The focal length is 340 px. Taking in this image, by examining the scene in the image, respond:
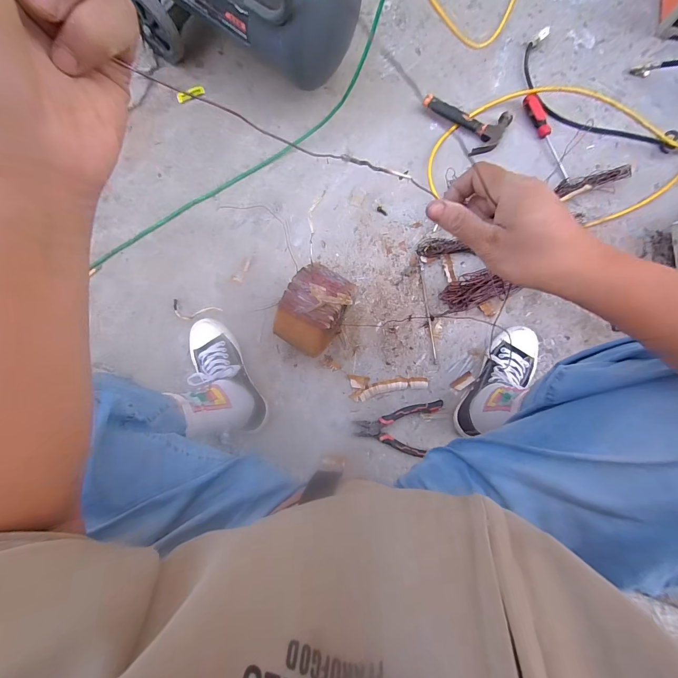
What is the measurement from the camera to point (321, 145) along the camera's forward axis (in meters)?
0.812

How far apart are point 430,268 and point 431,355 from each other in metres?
0.196

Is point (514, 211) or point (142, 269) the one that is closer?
point (514, 211)

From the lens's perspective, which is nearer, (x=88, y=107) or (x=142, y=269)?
(x=88, y=107)

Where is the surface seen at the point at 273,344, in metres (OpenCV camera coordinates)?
(-0.140, 0.012, 0.728)

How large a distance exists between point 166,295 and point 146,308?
0.164 ft

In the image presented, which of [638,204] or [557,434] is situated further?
[638,204]

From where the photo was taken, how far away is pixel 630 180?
0.775 meters

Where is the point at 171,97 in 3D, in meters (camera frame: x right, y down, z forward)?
(-0.403, -0.581, 0.811)

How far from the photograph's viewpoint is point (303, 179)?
31.16 inches

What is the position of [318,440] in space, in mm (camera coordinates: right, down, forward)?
(-42, 206, 683)

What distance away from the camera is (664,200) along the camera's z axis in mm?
783

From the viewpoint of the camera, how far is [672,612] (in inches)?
20.09

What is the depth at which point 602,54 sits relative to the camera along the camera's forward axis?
2.694 ft

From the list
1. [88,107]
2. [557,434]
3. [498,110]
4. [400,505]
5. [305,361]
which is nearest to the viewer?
[88,107]

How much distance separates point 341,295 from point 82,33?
0.465 m

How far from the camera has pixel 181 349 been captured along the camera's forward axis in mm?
722

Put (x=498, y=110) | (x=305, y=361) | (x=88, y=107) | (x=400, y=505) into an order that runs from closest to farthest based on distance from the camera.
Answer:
(x=88, y=107)
(x=400, y=505)
(x=305, y=361)
(x=498, y=110)

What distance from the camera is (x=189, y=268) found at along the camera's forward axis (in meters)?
0.755

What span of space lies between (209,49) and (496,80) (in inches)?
27.81

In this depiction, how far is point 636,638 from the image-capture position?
13.4 centimetres

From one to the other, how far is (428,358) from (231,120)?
0.715 metres

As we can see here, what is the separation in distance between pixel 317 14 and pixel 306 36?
3.7cm
